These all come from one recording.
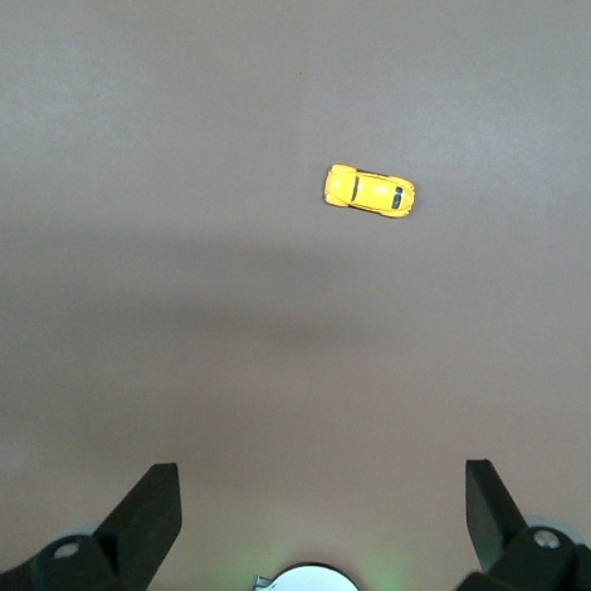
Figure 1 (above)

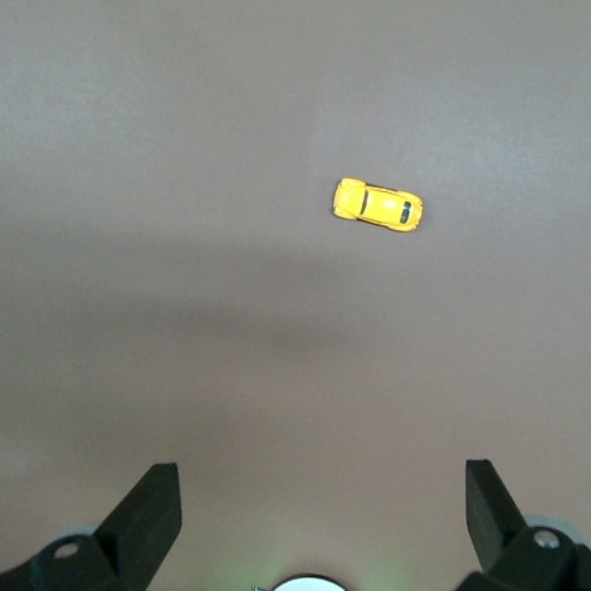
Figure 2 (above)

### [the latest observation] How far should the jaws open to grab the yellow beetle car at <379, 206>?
Roughly 43 mm

